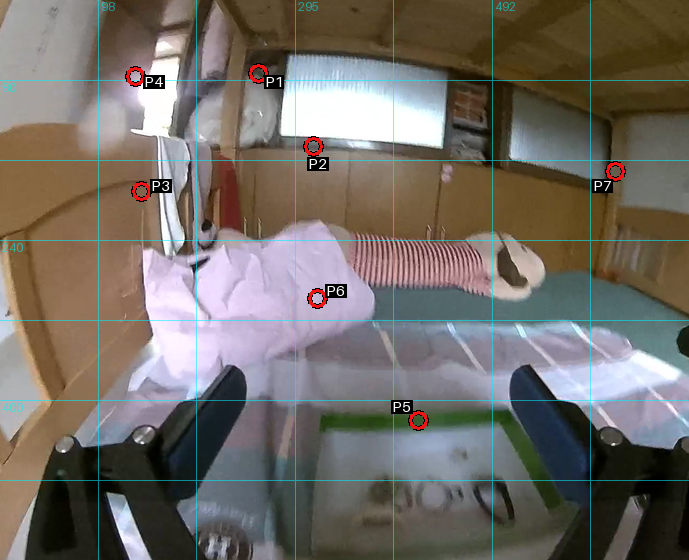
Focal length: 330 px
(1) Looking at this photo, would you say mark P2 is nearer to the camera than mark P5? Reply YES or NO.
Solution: NO
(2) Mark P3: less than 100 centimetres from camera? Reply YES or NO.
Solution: YES
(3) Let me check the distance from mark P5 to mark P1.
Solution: The Euclidean distance from mark P5 to mark P1 measures 141.4 centimetres.
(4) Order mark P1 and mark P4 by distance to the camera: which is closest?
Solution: Comparing mark P1 with mark P4, the nearer to the camera is mark P1.
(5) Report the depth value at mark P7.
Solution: The estimated depth of mark P7 from the camera is 125.1 centimetres.
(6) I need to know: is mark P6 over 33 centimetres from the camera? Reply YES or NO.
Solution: YES
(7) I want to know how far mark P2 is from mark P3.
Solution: The estimated distance from mark P3 to mark P2 is 84.9 centimetres.
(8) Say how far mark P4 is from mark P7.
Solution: Taking depth into account, mark P4 and mark P7 are 331.8 centimetres apart.
